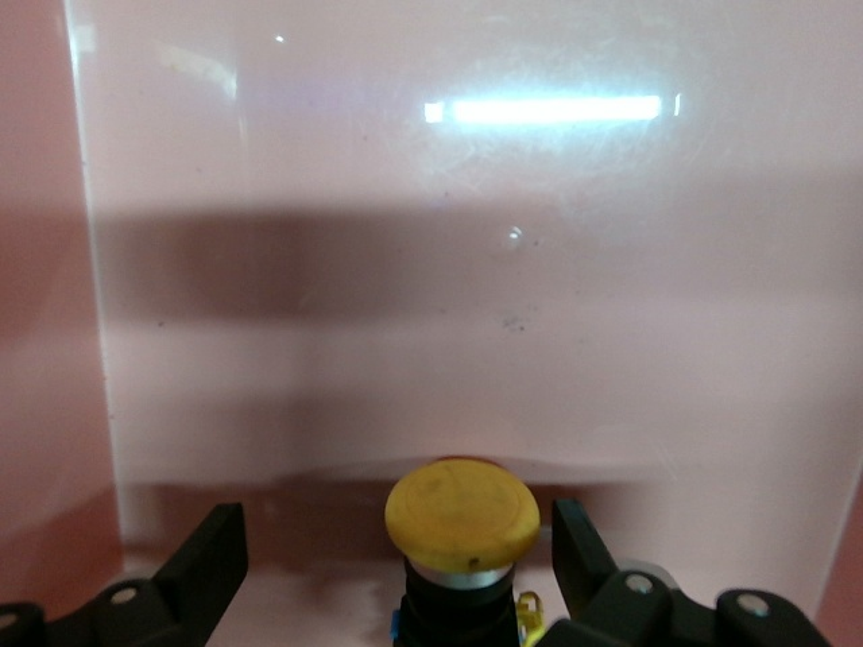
Could you work out how far sideways the hand has to go to line up with the button located at (463,519)? No need to be exact. Don't use digits.
Right seventeen millimetres.
